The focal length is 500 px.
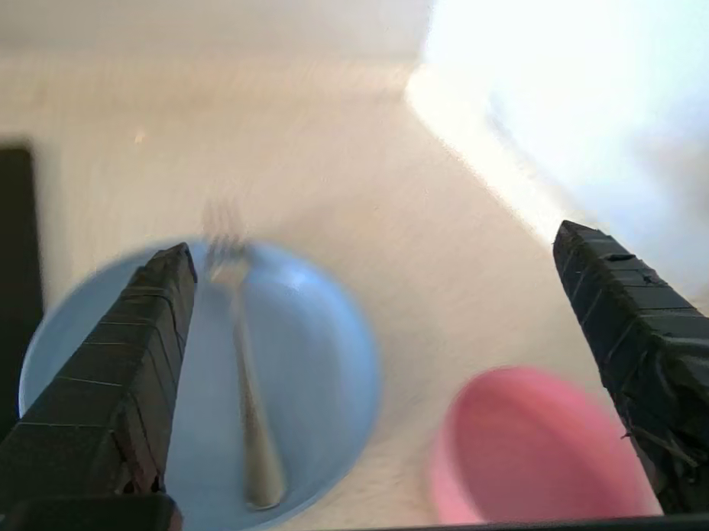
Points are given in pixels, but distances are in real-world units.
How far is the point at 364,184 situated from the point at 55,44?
0.333m

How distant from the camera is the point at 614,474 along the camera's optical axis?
0.844 ft

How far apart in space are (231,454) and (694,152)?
1.176 feet

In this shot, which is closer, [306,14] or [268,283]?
[268,283]

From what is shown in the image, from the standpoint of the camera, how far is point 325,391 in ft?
1.043

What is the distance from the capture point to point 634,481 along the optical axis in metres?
0.247

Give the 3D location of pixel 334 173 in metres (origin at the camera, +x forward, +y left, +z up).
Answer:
(0.487, 0.021, 0.090)

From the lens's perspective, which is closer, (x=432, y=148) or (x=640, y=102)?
(x=640, y=102)

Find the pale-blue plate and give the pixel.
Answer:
(303, 349)

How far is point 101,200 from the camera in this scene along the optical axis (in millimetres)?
399

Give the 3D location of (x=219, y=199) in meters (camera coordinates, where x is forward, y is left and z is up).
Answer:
(0.430, 0.118, 0.057)

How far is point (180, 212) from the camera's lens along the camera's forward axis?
40.8 centimetres

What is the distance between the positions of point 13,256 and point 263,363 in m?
0.194

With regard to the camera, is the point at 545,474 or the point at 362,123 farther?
the point at 362,123

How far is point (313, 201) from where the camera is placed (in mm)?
456

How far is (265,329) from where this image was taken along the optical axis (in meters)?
0.340

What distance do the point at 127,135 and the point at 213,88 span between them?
121 mm

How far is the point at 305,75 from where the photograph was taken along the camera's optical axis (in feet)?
1.876
